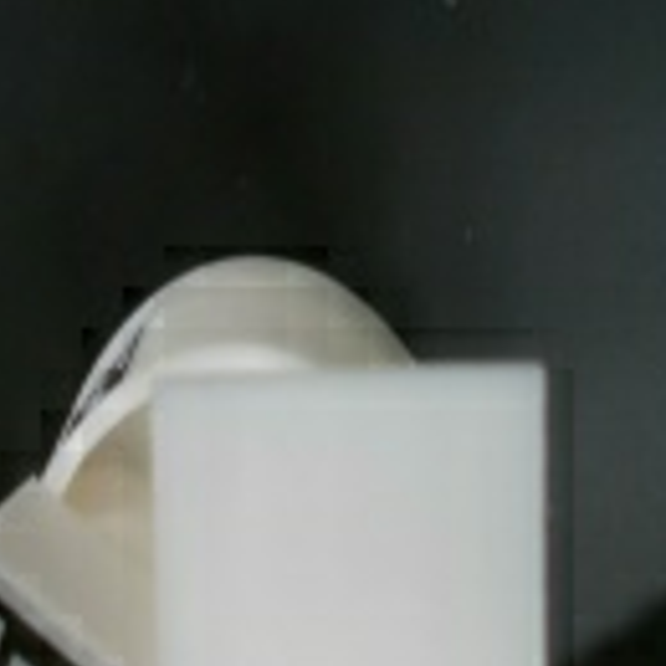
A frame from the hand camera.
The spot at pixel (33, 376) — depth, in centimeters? The depth is 17.1 centimeters.
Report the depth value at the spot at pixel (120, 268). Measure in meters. Roughly 0.166 meters from the viewpoint.
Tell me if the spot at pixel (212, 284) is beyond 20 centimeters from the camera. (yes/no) No
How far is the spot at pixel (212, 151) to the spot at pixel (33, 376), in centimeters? Close to 4.9 centimeters.
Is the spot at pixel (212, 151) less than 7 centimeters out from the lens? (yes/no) No
